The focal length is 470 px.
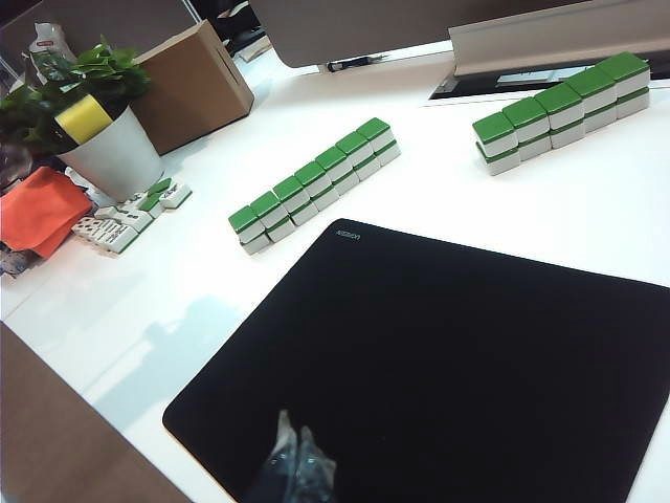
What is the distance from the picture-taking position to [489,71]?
67.1 cm

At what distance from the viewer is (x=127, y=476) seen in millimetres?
1327

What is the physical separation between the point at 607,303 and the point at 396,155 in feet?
1.099

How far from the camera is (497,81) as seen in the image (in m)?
0.640

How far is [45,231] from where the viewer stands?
88.3cm

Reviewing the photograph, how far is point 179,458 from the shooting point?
418 millimetres

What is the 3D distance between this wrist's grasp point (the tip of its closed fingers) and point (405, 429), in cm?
26.9

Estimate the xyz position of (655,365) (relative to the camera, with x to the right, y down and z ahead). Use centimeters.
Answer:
(19.8, 7.2, 30.0)

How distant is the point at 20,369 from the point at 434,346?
7.168 ft

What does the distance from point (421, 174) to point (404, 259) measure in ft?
0.463

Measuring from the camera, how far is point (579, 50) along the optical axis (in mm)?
604

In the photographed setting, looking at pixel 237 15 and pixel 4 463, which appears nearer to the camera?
pixel 237 15

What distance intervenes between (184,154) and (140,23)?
0.988 ft

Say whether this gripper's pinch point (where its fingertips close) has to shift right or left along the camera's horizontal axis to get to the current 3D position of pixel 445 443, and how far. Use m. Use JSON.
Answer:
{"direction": "right", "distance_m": 0.080}

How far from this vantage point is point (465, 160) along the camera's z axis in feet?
1.787

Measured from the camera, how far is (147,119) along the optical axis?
37.80 inches

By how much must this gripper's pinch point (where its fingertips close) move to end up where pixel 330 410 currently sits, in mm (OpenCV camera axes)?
(0, 91, 286)

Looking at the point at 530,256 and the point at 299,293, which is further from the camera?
the point at 299,293

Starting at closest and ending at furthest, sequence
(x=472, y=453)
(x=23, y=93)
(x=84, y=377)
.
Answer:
1. (x=472, y=453)
2. (x=84, y=377)
3. (x=23, y=93)

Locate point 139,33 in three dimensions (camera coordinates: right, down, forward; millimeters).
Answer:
(-432, -465, 1026)

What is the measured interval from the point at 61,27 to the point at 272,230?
0.900m

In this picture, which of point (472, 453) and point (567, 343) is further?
point (567, 343)

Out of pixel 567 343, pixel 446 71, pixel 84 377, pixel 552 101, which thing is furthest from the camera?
pixel 446 71

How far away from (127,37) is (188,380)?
0.876 metres

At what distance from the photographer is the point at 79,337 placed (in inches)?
25.16

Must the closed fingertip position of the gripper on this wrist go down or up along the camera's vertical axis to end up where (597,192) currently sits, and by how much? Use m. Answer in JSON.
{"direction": "up", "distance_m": 0.088}

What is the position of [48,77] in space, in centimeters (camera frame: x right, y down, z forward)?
(-48.2, -28.5, 78.6)
